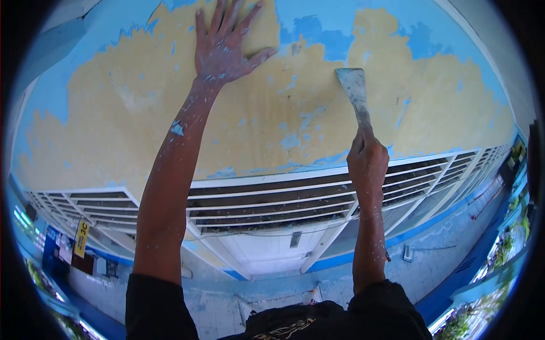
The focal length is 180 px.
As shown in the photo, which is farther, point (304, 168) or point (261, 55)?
point (304, 168)

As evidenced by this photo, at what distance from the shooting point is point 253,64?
0.899ft

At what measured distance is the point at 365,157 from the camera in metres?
0.274

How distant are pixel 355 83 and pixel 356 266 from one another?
406 millimetres

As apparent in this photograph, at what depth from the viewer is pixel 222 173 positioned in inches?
19.97

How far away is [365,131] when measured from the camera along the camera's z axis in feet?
0.951

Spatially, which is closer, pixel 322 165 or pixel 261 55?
pixel 261 55

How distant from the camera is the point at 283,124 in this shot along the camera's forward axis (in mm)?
411

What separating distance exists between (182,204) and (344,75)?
38.8 cm

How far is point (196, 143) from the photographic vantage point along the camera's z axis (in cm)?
25.1

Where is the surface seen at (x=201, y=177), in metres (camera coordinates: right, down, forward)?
(-0.227, 0.040, 0.510)

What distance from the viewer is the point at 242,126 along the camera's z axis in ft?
1.321

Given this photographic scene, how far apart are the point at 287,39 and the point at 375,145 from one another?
251mm

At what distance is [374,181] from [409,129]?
37.7 centimetres

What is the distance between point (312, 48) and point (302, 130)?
0.671 ft

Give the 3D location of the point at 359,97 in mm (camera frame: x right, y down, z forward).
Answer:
(179, -141, 319)

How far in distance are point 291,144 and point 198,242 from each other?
0.894 metres

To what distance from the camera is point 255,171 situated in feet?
1.693

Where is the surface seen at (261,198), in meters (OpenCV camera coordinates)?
(-0.053, 0.136, 0.684)

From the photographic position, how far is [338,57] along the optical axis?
0.295 metres
